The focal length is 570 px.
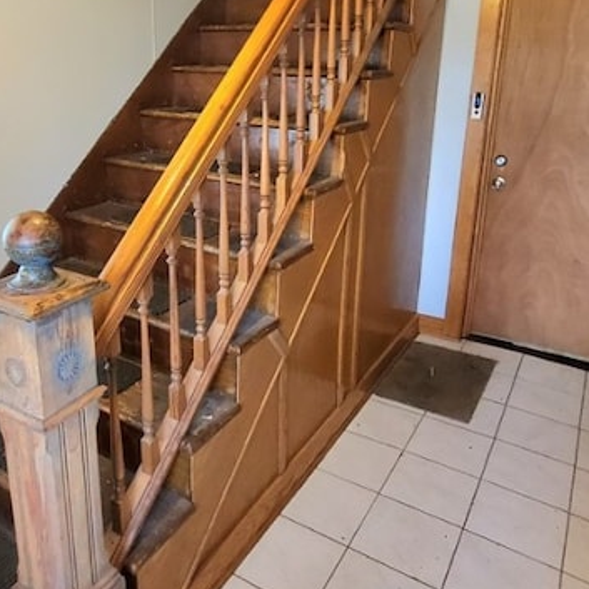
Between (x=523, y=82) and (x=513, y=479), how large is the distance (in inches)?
72.0

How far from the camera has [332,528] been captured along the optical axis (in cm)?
212

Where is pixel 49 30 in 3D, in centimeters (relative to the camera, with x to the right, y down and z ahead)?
(-92, -99, 194)

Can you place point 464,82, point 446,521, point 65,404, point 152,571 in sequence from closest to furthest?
point 65,404
point 152,571
point 446,521
point 464,82

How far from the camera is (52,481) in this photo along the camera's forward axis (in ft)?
3.70

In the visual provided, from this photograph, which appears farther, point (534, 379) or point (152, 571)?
point (534, 379)

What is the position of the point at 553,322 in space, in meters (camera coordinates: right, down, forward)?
(1.32, 0.12, 3.22)

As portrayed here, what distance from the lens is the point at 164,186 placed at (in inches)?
50.7

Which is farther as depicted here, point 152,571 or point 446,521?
point 446,521

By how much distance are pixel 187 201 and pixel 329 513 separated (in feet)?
4.47

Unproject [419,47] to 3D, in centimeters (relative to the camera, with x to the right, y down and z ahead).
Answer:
(57, -114, 258)

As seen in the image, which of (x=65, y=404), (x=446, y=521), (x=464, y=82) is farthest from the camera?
(x=464, y=82)

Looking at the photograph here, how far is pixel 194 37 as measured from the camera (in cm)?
263

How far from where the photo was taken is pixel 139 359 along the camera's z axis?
200cm

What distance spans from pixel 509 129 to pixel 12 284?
105 inches

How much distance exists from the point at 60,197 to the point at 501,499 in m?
2.03

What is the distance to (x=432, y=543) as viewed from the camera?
2.10 metres

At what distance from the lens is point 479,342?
340cm

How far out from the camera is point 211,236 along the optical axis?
201 centimetres

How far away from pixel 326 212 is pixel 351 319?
2.04 feet

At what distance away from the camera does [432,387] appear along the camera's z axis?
296 centimetres

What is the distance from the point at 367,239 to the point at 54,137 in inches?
53.0

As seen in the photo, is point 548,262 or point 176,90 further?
point 548,262
